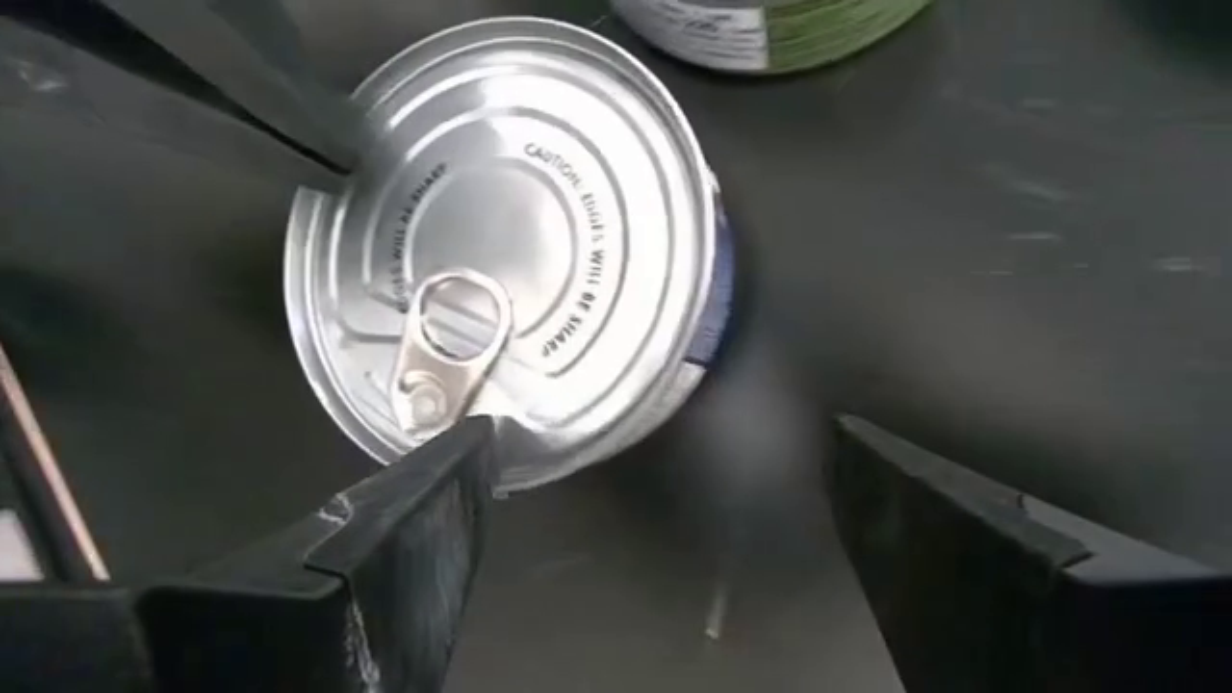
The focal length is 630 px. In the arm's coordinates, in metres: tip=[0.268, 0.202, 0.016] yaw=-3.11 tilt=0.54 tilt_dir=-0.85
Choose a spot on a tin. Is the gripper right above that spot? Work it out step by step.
Tin: pixel (511, 258)
Where the gripper would land: (705, 434)
Gap right in the picture ≈ -0.028 m
Gap up in the picture ≈ 0.033 m
Picture right, in the arm's axes = (cos(yaw), sin(yaw)) = (cos(-3.11), sin(-3.11)) = (-1.000, -0.032)
Picture up, in the arm's axes = (-sin(yaw), cos(yaw)) = (0.032, -1.000)
Move = gap right × picture right + gap up × picture up = -0.028 × (-1.000, -0.032) + 0.033 × (0.032, -1.000) = (0.029, -0.032) m
Target = tip + move = (0.268, 0.202) + (0.029, -0.032) = (0.297, 0.170) m
Length of the move = √(0.029² + (-0.032)²) = 0.043 m
Lined up (within 0.02 m)? 0.043 ≥ 0.02, so no
